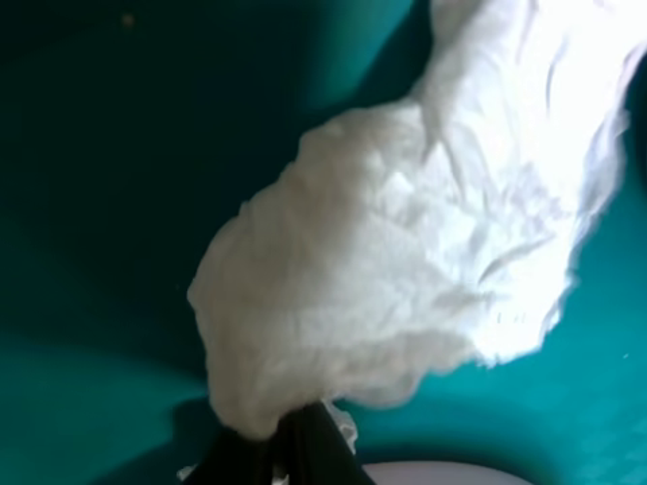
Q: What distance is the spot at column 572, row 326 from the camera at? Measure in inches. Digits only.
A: 4.3
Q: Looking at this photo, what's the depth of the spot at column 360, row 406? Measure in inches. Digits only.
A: 4.3
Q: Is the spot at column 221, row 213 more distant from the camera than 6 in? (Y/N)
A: N
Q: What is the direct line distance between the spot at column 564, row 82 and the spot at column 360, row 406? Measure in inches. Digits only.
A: 3.2
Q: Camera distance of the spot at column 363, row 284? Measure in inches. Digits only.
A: 3.1
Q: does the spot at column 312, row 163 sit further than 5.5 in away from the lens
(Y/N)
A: N
